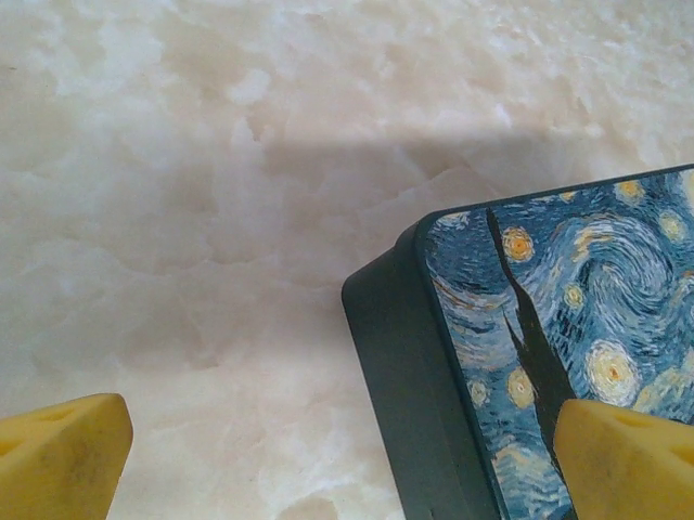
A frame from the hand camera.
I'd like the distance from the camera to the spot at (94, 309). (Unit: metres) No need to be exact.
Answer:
That's 0.16 m.
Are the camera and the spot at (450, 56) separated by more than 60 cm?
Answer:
No
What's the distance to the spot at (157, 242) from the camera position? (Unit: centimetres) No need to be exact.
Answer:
Somewhere near 18 cm.
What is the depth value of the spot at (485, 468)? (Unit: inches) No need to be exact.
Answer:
About 5 in.
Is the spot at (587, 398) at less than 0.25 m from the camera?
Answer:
Yes
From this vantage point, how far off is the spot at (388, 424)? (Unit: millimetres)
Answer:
The depth is 178 mm.
